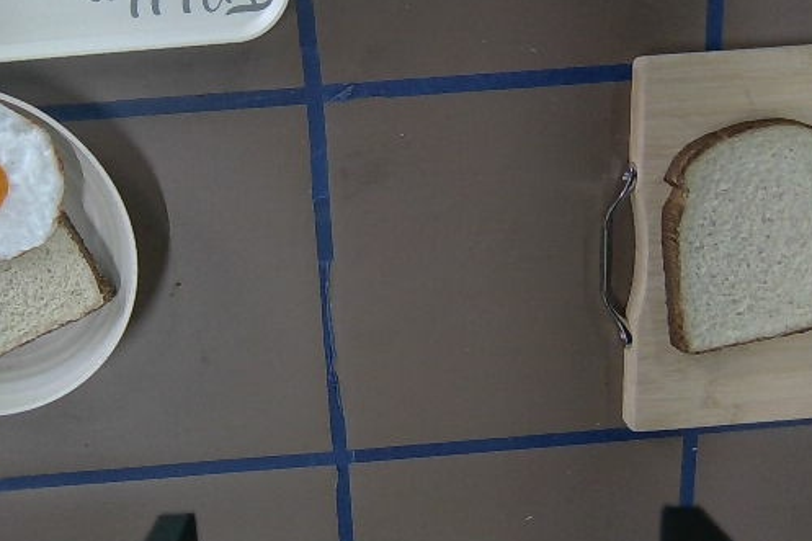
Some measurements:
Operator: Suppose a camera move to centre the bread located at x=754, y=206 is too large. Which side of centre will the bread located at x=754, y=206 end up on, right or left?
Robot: left
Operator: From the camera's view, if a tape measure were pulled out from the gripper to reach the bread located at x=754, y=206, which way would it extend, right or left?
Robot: right
